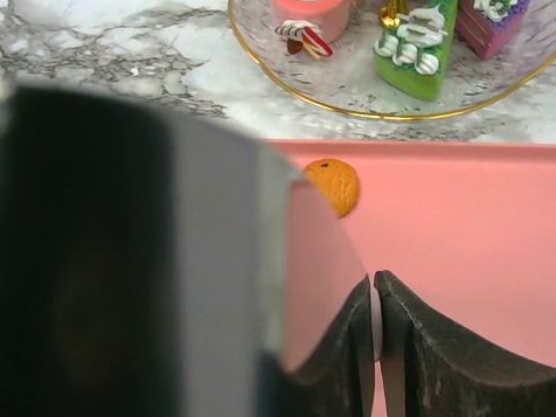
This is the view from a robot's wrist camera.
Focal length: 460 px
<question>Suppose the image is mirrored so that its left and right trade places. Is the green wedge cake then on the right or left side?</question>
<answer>Left</answer>
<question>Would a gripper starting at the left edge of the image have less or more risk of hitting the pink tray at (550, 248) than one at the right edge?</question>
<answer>Less</answer>
